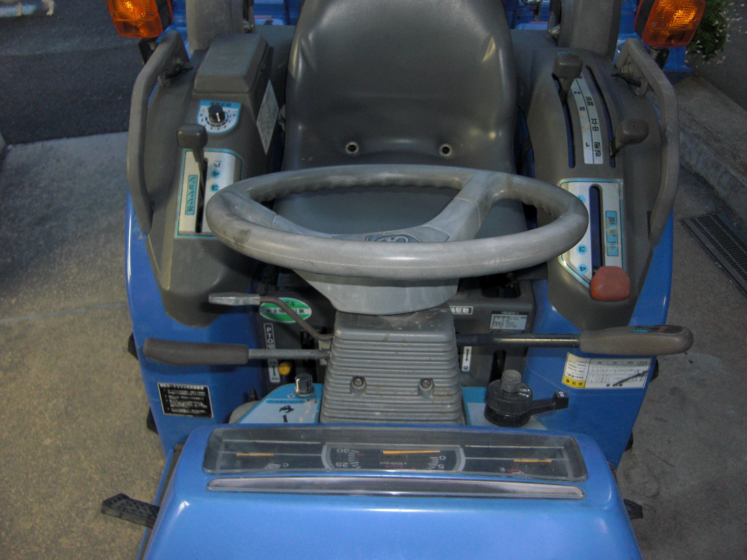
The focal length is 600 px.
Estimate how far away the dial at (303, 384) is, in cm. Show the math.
Edges: (304, 373), (304, 396)
True size: about 2.8 cm
Size in pixels = 396 - 373 = 23 px
Distance from the camera = focal length * true size / size in pixels = 600 * 2.8 / 23 = 73.0 cm
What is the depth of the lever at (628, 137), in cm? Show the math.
Edges: (610, 145), (648, 126)
True size: about 6.7 cm
Size in pixels = sqrt((648 - 610)^2 + (145 - 126)^2) = 42 px
Distance from the camera = focal length * true size / size in pixels = 600 * 6.7 / 42 = 95.7 cm
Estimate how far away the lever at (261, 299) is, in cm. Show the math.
Edges: (210, 293), (332, 335)
True size: about 14.5 cm
Size in pixels = sqrt((332 - 210)^2 + (335 - 293)^2) = 129 px
Distance from the camera = focal length * true size / size in pixels = 600 * 14.5 / 129 = 67.4 cm
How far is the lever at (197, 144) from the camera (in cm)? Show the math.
Edges: (196, 124), (196, 232)
True size: about 17.0 cm
Size in pixels = 232 - 124 = 108 px
Distance from the camera = focal length * true size / size in pixels = 600 * 17.0 / 108 = 94.4 cm
